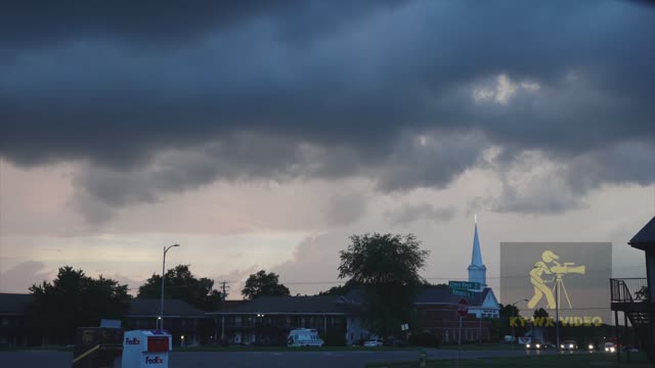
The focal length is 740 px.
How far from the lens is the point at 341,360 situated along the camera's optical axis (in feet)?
156

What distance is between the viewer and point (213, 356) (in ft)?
174

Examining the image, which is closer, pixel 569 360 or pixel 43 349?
pixel 569 360

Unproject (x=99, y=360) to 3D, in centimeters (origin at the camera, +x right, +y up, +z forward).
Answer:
(-731, -567, 2364)

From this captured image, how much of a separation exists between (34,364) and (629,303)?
31.6 m

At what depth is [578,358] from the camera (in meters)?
51.7

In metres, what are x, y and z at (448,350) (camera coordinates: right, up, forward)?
(12.98, -17.80, 78.81)

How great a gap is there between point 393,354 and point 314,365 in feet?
72.5

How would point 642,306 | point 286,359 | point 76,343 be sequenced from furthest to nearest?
point 286,359 > point 642,306 > point 76,343

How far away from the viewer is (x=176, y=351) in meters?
69.4

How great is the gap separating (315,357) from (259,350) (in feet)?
77.9

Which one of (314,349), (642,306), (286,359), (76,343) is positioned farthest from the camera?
(314,349)

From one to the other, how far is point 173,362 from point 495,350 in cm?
4472

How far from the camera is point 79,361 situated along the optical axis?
23922 millimetres

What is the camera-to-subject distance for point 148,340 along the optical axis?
22.0 meters

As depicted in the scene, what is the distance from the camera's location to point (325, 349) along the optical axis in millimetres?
79625

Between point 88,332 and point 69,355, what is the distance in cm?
3310

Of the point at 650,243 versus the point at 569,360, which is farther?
the point at 569,360

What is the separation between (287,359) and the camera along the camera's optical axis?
1887 inches

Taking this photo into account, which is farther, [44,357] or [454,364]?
[44,357]

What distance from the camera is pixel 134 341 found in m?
22.6

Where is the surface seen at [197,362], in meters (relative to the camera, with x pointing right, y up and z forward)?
(-7.47, -10.22, 42.12)

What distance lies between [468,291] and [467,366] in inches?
273
